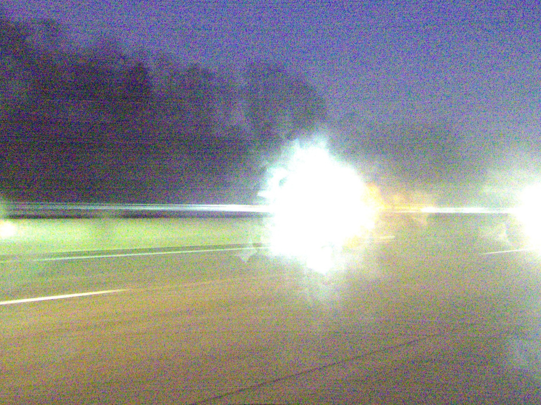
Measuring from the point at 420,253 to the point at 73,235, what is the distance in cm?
1049

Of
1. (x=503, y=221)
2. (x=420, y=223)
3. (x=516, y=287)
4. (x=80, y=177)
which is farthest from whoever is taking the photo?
(x=80, y=177)

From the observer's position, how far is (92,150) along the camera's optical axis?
36.9m

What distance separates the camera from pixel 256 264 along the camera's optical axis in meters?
7.93

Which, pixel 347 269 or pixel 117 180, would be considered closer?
pixel 347 269

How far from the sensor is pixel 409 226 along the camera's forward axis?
17.6 meters

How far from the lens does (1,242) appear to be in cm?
873

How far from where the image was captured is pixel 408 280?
6.60 meters

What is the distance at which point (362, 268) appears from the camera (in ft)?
25.7

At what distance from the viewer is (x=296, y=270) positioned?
743cm

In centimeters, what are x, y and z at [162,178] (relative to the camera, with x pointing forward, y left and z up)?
(3935, 1292, 276)

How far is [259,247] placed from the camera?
428 inches

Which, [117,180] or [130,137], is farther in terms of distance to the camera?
[130,137]

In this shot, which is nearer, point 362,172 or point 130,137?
point 362,172

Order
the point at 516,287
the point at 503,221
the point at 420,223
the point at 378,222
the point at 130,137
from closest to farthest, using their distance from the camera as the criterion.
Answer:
1. the point at 516,287
2. the point at 378,222
3. the point at 420,223
4. the point at 503,221
5. the point at 130,137

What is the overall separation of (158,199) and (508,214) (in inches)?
1272

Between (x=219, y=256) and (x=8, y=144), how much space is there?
36521mm

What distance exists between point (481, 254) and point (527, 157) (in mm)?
22342

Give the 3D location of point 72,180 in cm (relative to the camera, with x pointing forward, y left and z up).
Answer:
(3540, 2133, 227)

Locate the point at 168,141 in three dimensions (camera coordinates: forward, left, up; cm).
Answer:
(4073, 1259, 727)

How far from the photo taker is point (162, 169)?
39379mm

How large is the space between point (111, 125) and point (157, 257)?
4766 cm

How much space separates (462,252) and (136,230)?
1036 cm
